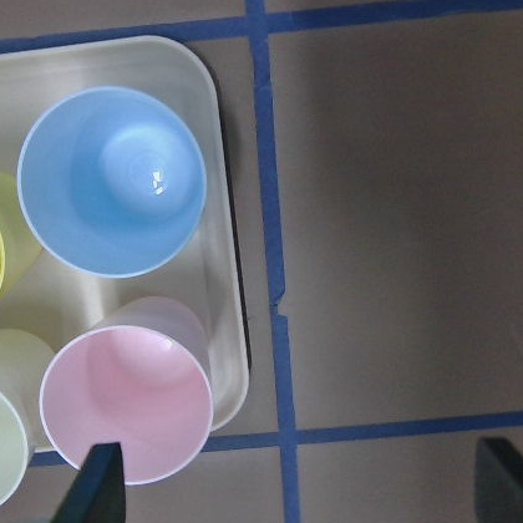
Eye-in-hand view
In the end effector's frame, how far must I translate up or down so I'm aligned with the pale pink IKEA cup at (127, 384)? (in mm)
43 millimetres down

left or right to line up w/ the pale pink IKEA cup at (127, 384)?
Left

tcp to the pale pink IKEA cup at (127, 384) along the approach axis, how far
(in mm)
174 millimetres

